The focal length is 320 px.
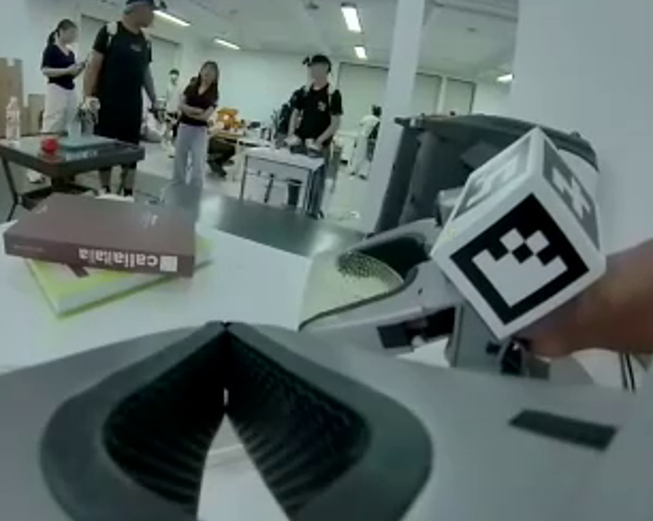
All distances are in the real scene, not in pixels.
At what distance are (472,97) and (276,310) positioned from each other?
581.0 cm

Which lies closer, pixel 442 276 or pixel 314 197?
pixel 442 276

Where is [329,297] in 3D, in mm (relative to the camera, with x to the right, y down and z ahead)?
(3, 31, 279)

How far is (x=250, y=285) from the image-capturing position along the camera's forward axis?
462 millimetres

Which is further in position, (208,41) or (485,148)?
(208,41)

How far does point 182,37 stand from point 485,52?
5.125 m

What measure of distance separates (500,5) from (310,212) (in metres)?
2.967

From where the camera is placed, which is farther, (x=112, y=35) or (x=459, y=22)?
(x=459, y=22)

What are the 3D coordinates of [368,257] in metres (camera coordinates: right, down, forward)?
(0.037, -0.003, 0.305)

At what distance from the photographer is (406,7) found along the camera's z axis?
2103 millimetres

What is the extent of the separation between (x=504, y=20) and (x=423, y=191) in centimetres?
347.1

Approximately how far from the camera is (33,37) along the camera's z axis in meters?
2.860

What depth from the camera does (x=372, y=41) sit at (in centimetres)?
439.3

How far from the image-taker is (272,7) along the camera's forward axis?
12.107 ft

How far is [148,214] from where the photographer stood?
1.375 feet

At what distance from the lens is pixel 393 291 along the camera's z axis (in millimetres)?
223

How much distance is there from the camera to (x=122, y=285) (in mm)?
343
